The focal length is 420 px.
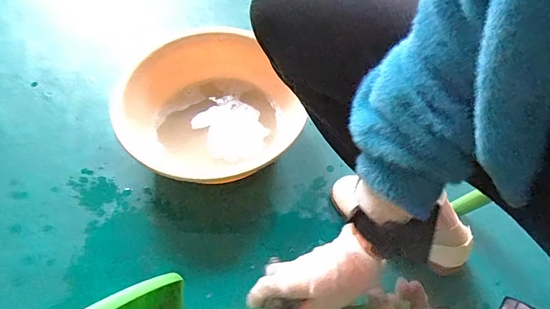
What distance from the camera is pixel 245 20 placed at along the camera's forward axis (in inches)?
42.28

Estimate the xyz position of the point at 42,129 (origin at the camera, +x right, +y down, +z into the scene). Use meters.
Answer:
(-0.455, -0.050, 0.837)

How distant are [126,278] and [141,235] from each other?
0.247 feet

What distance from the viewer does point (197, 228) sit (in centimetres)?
76.4

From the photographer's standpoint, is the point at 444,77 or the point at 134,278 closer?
the point at 444,77

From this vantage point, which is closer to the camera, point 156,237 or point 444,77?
point 444,77

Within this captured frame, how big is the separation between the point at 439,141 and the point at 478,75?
0.286ft

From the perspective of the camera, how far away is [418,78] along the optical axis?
0.347 meters

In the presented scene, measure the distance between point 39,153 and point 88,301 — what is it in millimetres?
309

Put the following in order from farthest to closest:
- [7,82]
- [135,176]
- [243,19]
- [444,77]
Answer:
[243,19], [7,82], [135,176], [444,77]

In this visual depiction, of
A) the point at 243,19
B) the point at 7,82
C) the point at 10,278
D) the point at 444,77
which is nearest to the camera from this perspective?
the point at 444,77

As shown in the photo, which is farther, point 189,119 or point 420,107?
point 189,119

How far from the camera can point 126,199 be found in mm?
770

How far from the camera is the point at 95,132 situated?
0.856 meters

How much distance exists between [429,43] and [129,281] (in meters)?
0.593

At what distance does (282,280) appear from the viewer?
45.8cm

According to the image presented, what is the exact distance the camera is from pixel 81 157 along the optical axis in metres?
0.814

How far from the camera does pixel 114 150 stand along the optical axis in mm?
835

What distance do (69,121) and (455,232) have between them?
75.1 cm

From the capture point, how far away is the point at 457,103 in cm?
33.2

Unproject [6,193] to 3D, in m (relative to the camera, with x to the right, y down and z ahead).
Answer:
(-0.471, 0.068, 0.752)

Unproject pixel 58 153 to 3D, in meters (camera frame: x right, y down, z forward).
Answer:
(-0.409, -0.001, 0.808)

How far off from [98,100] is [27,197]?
10.12 inches
